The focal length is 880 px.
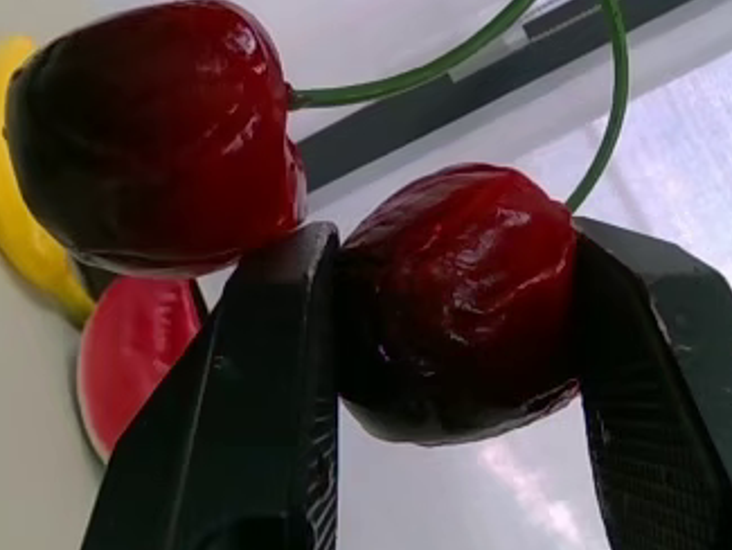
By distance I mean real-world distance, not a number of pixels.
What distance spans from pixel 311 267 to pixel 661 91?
0.71m

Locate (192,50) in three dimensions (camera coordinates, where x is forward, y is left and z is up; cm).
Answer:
(8.9, 1.8, 2.3)

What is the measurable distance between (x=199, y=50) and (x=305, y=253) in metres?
0.02

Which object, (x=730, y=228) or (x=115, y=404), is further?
(x=730, y=228)

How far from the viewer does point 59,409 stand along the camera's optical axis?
0.42m

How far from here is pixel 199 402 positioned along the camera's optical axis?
0.07m

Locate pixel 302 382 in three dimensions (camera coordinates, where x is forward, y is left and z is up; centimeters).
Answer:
(7.1, 0.5, -0.8)

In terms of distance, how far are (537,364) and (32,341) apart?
14.97 inches

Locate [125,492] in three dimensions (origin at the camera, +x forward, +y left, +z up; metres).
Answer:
(0.065, 0.017, -0.015)

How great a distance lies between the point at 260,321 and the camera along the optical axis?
7.9 cm

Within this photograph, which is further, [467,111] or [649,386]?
[467,111]

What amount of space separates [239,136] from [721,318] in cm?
4.9

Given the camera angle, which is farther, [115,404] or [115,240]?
[115,404]

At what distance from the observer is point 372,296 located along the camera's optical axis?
0.09m

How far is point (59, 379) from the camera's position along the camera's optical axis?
1.416 ft

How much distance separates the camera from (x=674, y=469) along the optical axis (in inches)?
2.64

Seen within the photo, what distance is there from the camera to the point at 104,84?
0.09 m

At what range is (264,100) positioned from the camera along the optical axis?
9.3 cm

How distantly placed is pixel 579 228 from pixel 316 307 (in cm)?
3.1

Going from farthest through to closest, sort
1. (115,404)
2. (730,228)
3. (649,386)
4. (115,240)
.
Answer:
1. (730,228)
2. (115,404)
3. (115,240)
4. (649,386)

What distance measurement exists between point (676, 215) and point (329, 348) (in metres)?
0.70

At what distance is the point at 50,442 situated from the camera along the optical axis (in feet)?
1.33

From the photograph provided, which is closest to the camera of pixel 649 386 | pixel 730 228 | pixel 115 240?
pixel 649 386
